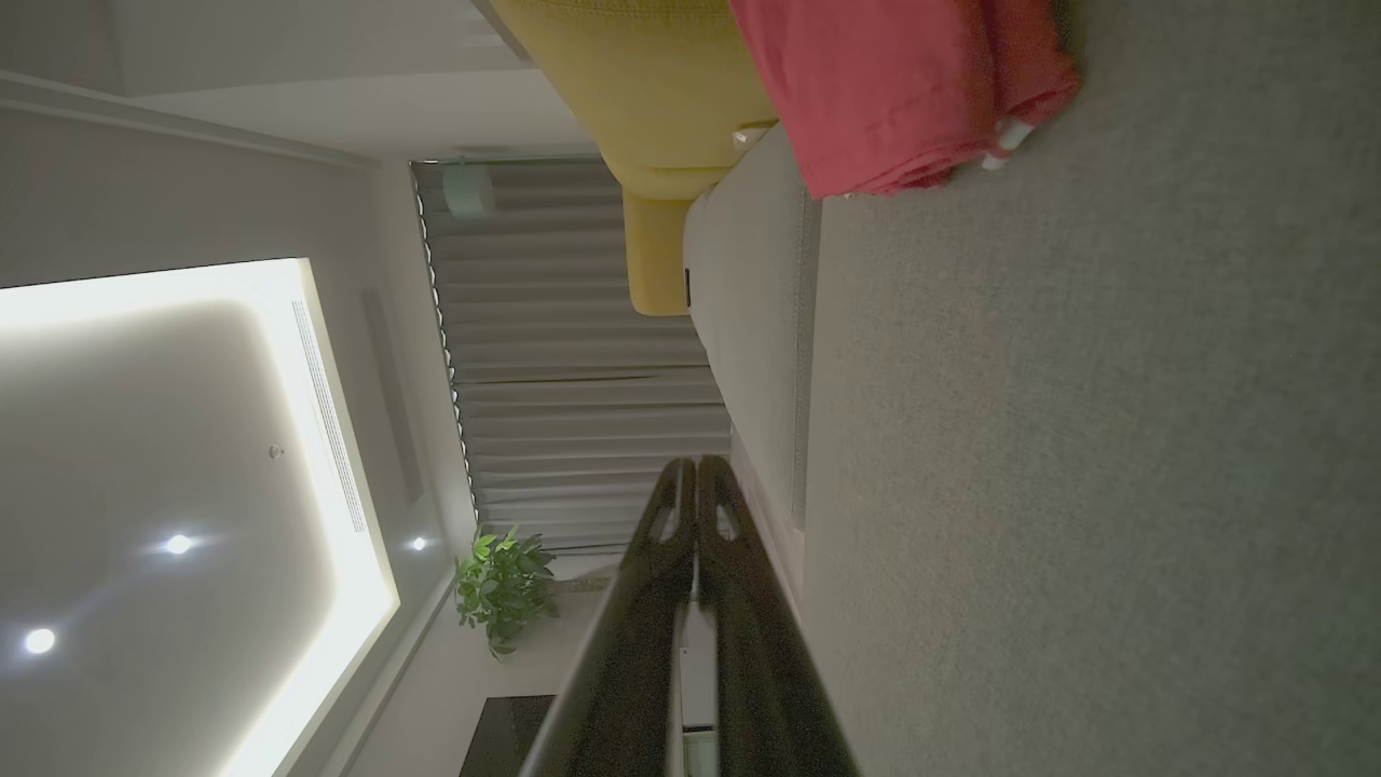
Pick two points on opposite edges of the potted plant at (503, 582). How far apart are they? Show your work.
Physical span ≈ 66.2 cm
Endpoints: (472, 543), (532, 619)
Span in the image = √((532 − 472)² + (619 − 543)²) = 97 px
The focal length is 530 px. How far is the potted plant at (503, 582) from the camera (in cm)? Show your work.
Distance from the camera = focal length × physical span ÷ span in the image = 530 × 66.2 ÷ 97 = 361.7 cm
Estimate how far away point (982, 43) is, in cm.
13.8
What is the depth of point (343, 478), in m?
2.995
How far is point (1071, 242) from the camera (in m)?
0.143
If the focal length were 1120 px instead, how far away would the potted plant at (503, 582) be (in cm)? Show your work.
Distance from the camera = focal length × physical span ÷ span in the image = 1120 × 66.2 ÷ 97 = 764.4 cm
